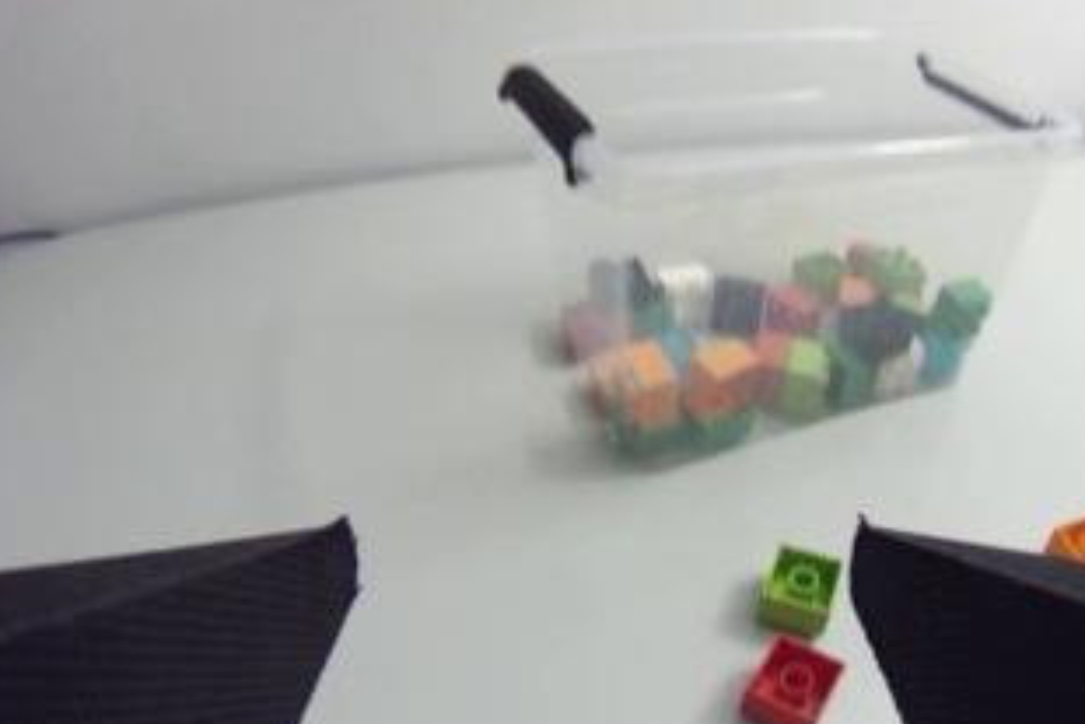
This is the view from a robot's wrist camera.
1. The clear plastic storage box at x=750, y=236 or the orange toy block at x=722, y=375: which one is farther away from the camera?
The orange toy block.
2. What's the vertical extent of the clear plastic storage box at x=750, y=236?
Roughly 18.2 cm.
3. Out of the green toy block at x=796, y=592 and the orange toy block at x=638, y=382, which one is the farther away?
The orange toy block.
